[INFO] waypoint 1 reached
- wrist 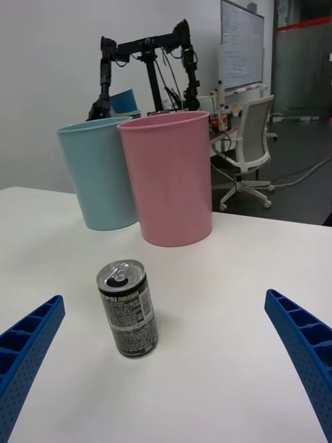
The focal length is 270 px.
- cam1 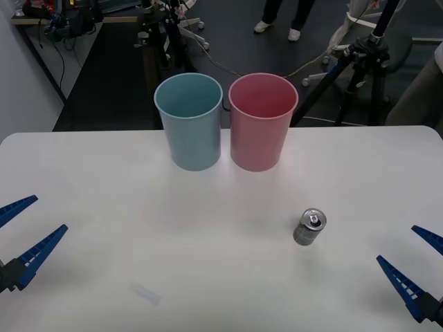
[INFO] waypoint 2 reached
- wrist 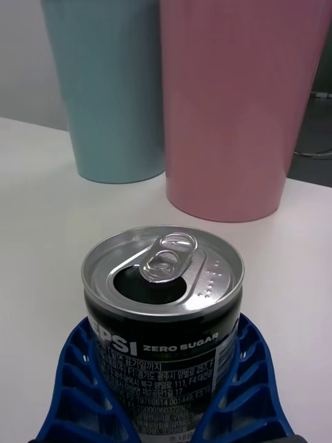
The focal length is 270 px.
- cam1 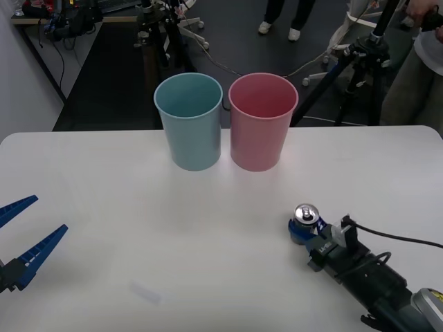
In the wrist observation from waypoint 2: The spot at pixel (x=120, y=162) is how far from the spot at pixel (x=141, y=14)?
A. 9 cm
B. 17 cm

B

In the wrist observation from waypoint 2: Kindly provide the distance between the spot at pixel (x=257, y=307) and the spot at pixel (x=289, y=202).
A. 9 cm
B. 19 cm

B

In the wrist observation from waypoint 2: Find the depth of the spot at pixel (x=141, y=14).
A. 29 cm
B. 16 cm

A

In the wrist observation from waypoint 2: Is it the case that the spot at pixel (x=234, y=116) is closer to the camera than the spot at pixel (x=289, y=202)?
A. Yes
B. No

A

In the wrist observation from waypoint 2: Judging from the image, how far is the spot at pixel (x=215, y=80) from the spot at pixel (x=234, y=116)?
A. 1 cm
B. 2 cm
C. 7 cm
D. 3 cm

D

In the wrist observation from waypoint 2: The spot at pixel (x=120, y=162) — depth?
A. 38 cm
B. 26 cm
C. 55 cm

A

